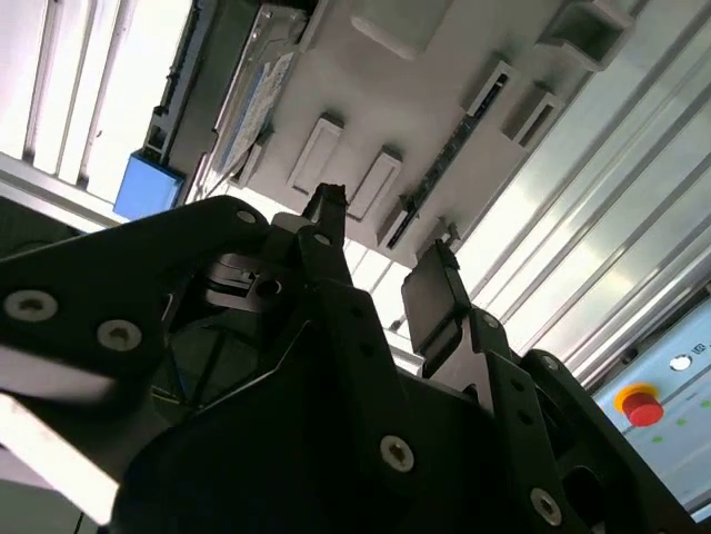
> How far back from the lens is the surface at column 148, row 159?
About 16.4 centimetres.
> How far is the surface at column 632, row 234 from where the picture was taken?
About 34.7 centimetres.
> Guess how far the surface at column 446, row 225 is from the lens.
About 33.8 centimetres.
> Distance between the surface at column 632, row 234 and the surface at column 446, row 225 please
About 15.2 centimetres.
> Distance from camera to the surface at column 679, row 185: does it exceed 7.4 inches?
Yes.
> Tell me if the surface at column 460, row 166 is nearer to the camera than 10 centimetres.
No.
